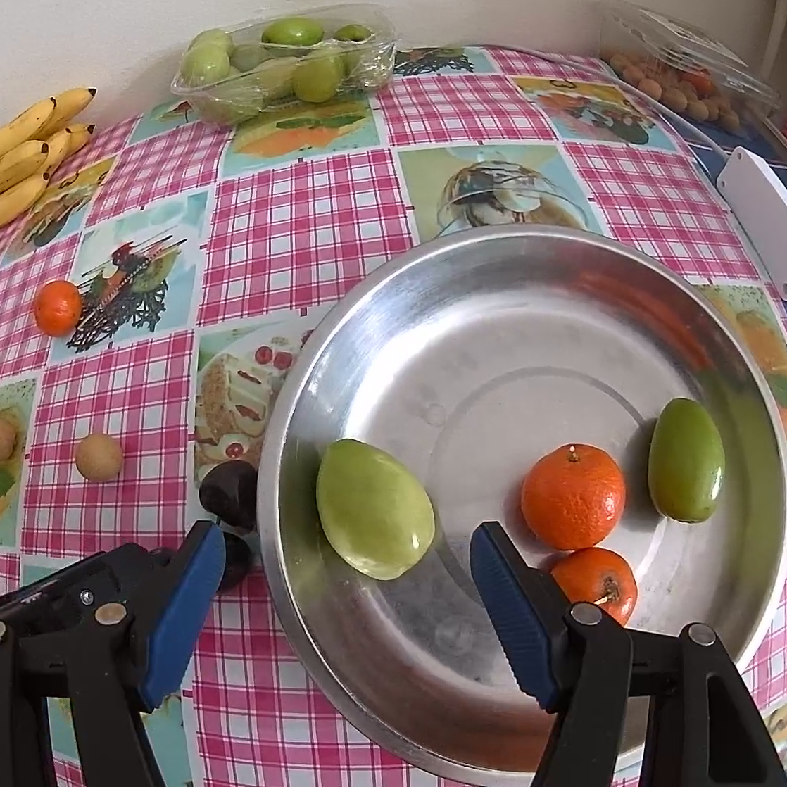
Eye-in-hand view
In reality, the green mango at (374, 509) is 5.2 centimeters wide.
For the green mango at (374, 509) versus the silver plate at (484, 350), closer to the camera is the green mango.
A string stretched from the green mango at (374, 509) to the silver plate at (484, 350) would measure 9.6 centimeters.
